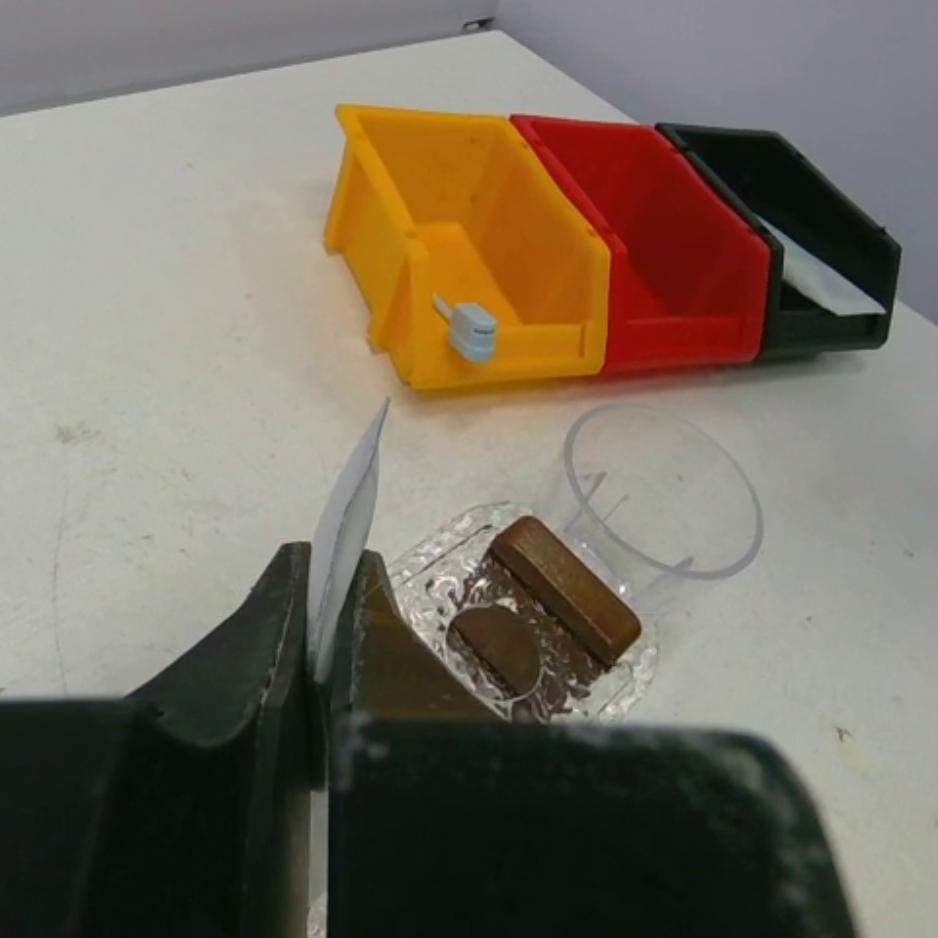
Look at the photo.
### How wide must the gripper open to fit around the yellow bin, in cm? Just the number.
17.1

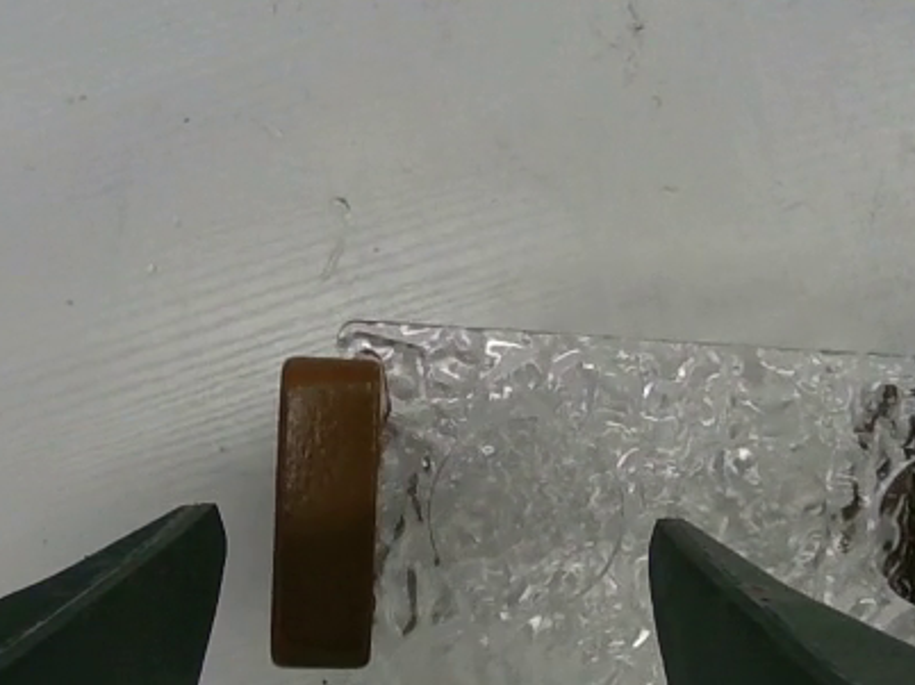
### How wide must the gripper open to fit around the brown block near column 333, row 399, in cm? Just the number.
1.8

